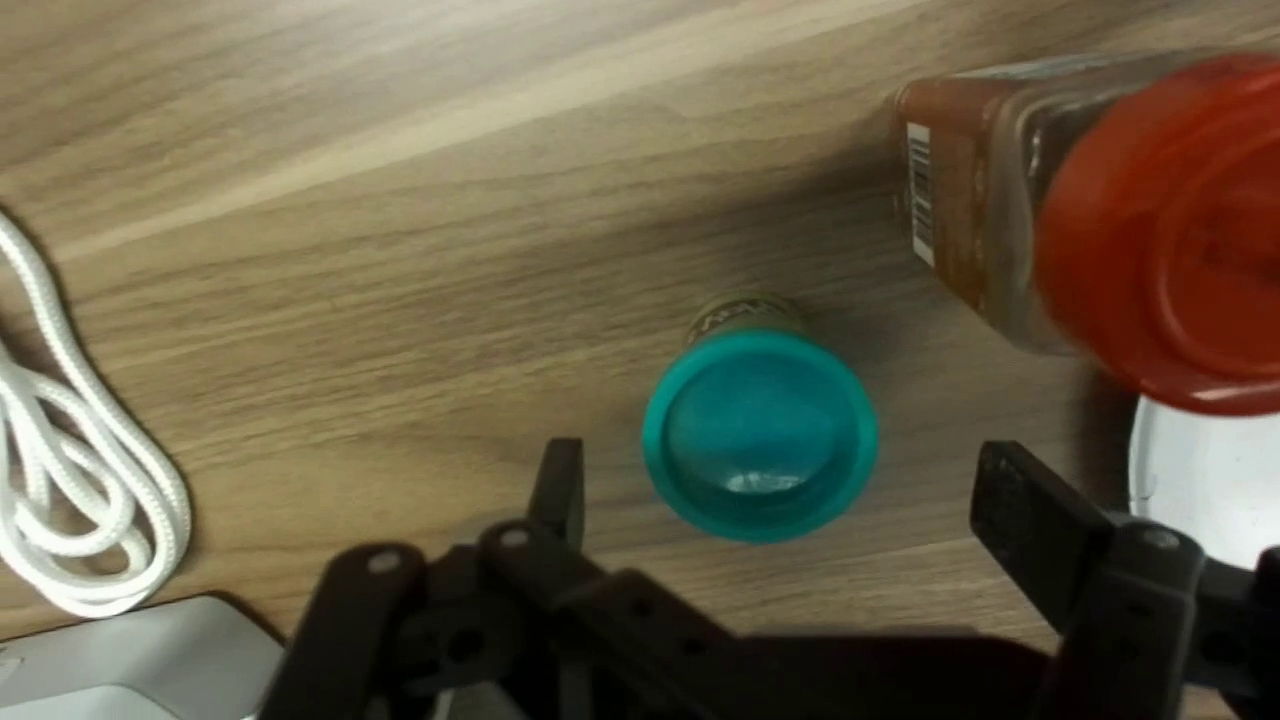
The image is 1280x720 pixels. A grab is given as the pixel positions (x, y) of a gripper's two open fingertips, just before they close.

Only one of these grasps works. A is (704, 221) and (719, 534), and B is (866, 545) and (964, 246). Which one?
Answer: A

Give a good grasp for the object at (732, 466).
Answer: [[588, 341], [909, 446]]

